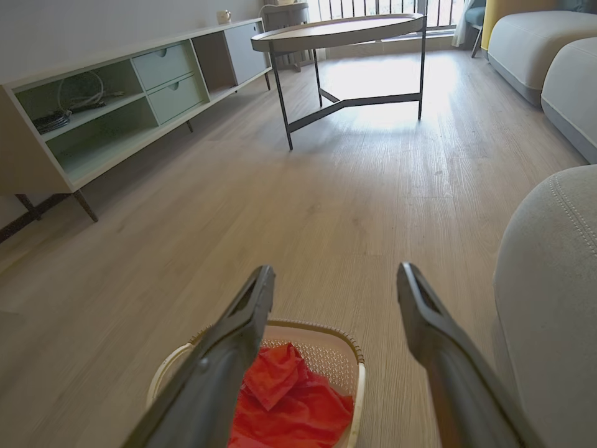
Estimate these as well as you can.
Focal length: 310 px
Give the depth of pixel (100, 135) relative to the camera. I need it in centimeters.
160.2 centimeters.
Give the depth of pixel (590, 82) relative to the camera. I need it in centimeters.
88.3 centimeters.
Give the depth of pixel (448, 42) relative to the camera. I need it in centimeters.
305.1 centimeters.
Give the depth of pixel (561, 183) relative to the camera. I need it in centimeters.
36.6 centimeters.
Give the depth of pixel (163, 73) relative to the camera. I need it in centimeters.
152.1 centimeters.
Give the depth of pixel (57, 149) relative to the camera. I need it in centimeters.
147.7 centimeters.
